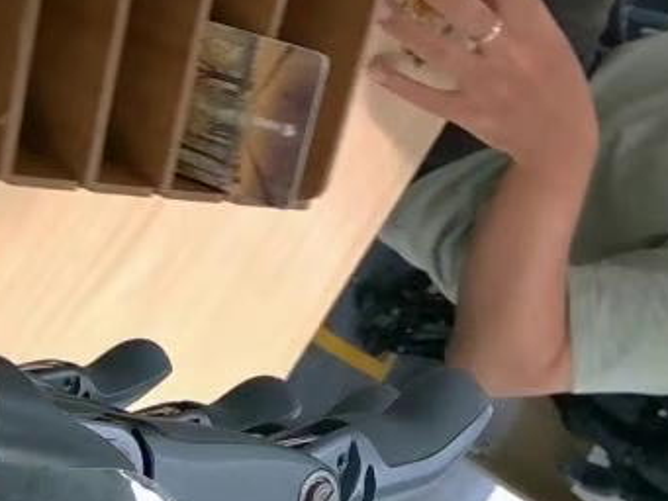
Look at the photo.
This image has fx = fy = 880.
what is distance of point [488, 65] to the camera
(in centimeters)
Answer: 46
what is distance of point [285, 59] to the camera
(in centimeters)
Answer: 30
what is distance of point [147, 116] to the camera
(in centimeters)
Answer: 30
what is distance of point [69, 53] to the camera
(in centimeters)
Answer: 28
what is distance of point [659, 182] to the camera
(in centimeters)
Answer: 71
what is distance of point [247, 163] to the camera
(in centimeters)
Answer: 31
Estimate how far from the lens point [300, 24] is. (in centimeters)
Answer: 31
